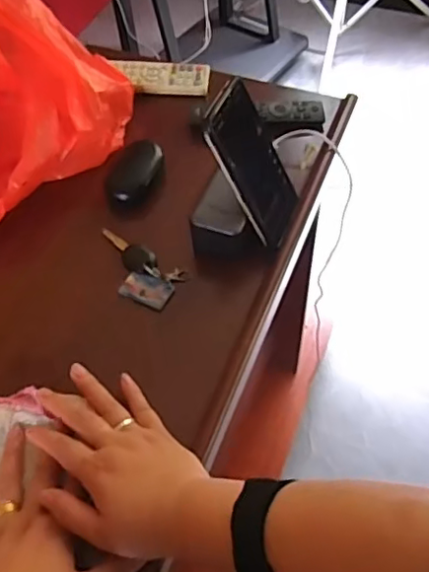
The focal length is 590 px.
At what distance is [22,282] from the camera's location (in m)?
0.567

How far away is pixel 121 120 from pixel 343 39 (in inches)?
72.60

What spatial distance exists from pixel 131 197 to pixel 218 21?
1620 millimetres

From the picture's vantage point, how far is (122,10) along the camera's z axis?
162.1cm

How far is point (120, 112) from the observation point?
689 mm

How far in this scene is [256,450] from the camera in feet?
3.881

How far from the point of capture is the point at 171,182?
671mm

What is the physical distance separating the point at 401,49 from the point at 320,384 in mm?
1483

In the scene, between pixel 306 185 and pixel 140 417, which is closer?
pixel 140 417

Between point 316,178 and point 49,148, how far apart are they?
0.963 ft

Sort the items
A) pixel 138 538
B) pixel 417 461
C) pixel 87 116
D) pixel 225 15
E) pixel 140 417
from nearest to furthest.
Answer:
1. pixel 138 538
2. pixel 140 417
3. pixel 87 116
4. pixel 417 461
5. pixel 225 15

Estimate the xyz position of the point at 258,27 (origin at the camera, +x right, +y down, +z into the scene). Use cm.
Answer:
(15.7, -91.8, 204.4)

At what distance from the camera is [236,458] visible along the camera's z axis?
1151 millimetres

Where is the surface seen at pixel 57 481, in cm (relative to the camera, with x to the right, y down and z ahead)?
(-12.1, 14.9, 46.5)

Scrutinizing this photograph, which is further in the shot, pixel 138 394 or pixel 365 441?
pixel 365 441

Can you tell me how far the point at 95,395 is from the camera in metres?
0.495

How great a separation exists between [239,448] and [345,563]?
84.9cm

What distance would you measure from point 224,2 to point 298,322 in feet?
4.475

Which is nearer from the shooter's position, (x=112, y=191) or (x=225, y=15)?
(x=112, y=191)

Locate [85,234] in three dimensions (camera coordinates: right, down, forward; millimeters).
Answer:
(-136, -55, 616)

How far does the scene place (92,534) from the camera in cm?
42.5

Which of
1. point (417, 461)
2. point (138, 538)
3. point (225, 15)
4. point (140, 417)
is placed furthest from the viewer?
point (225, 15)

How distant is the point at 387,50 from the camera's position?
89.84 inches
